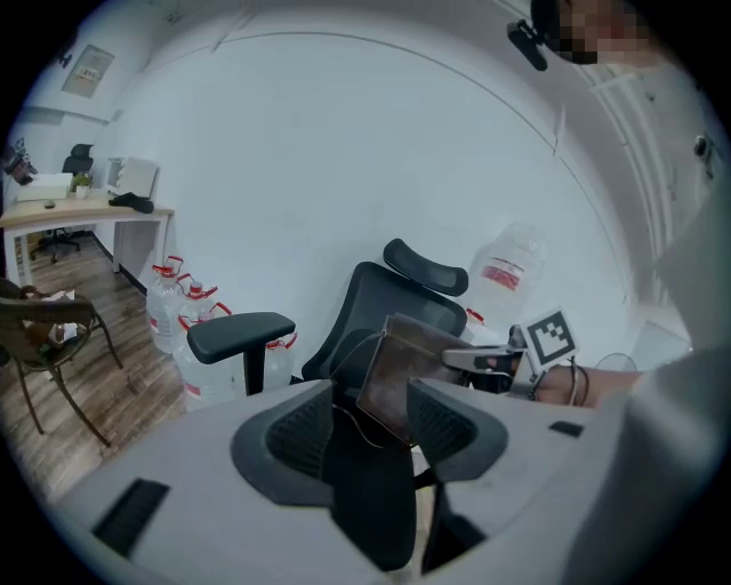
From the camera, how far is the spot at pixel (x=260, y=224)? 28.6 inches
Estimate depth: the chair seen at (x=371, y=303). 27.8 inches
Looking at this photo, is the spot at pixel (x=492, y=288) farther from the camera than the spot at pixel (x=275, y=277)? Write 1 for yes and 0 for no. 0
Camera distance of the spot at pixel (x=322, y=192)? 27.5 inches
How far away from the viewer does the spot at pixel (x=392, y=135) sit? 24.6 inches
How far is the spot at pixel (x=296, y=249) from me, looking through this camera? 29.9 inches
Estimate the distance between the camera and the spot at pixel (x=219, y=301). 29.7 inches
